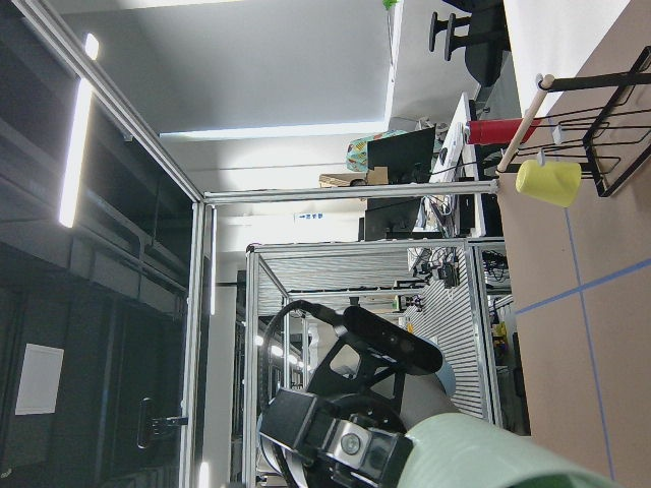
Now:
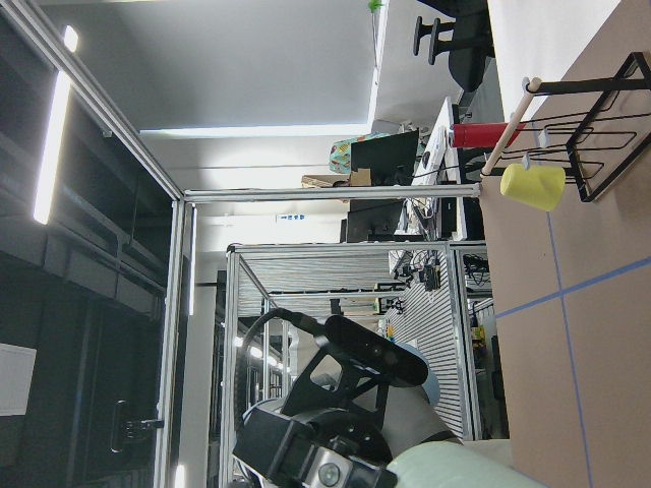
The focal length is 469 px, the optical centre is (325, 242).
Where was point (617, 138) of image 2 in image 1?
[634, 133]
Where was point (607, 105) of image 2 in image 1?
[623, 99]
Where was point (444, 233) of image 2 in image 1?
[462, 230]
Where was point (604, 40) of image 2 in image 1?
[619, 33]
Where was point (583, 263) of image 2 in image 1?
[601, 258]
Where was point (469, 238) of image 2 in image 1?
[487, 234]
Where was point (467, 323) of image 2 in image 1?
[487, 320]
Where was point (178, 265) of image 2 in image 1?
[199, 266]
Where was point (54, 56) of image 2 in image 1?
[76, 64]
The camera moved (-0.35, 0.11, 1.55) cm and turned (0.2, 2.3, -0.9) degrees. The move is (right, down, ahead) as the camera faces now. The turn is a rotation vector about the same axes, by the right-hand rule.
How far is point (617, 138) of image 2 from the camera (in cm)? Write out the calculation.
Match in image 1: (634, 133)
Lens distortion: small
Without the rotation = (634, 133) rotated by (-0.2, -2.3, 0.9) degrees = (609, 142)
Disparity in x = 609 - 617 = -8 px, too small to triangulate
Depth ~ 74.4 cm
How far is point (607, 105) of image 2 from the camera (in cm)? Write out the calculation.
Match in image 1: (623, 99)
Lens distortion: small
Without the rotation = (623, 99) rotated by (-0.2, -2.3, 0.9) degrees = (599, 109)
Disparity in x = 599 - 607 = -8 px, too small to triangulate
Depth ~ 77.1 cm
